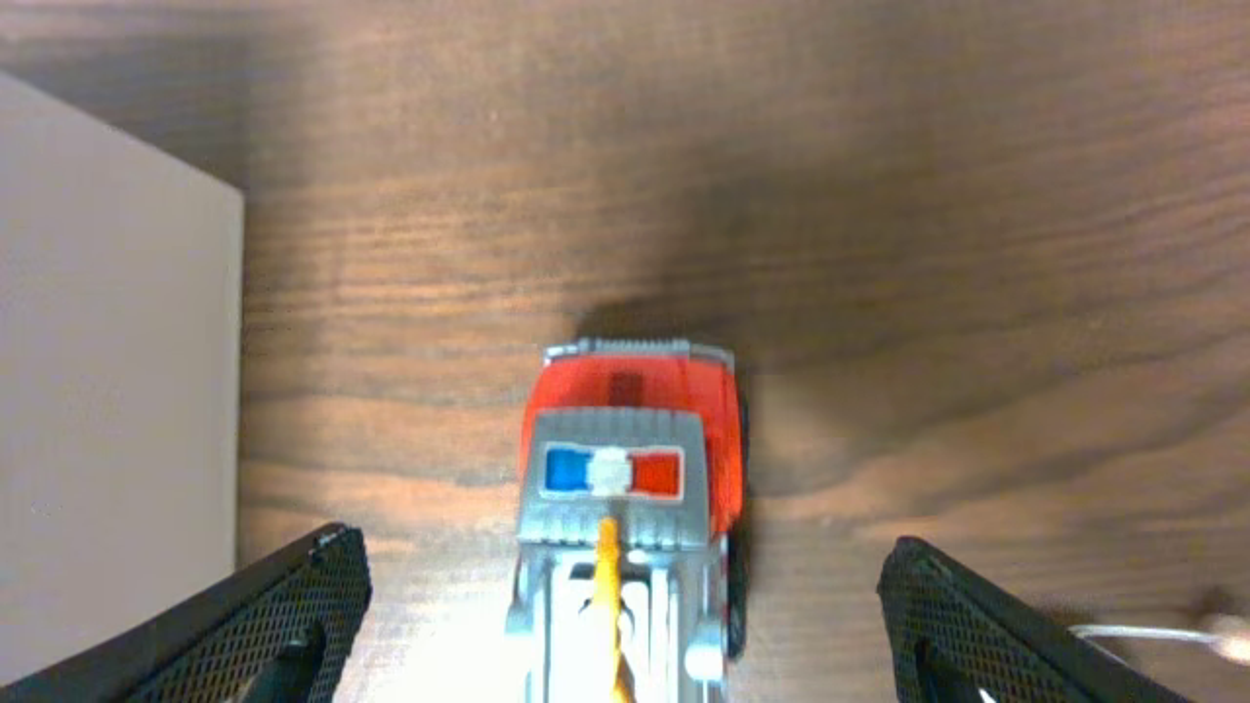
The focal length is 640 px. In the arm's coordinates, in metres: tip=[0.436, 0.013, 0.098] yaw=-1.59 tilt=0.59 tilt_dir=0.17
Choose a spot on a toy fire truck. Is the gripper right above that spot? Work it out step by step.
Toy fire truck: pixel (627, 614)
Going straight down, the gripper lands at: (641, 544)
Gap right in the image ≈ -0.003 m
Gap up in the image ≈ -0.014 m
Image right, in the arm's axes = (cos(yaw), sin(yaw)) = (cos(-1.59), sin(-1.59)) = (-0.019, -1.000)
Image up, in the arm's axes = (-sin(yaw), cos(yaw)) = (1.000, -0.019)
Move = gap right × image right + gap up × image up = -0.003 × (-0.019, -1.000) + (-0.014) × (1.000, -0.019) = (-0.014, 0.003) m
Target = tip + move = (0.436, 0.013) + (-0.014, 0.003) = (0.422, 0.016) m
Length of the move = √((-0.014)² + 0.003²) = 0.014 m
Lined up (within 0.02 m)? 0.014 < 0.02, so yes
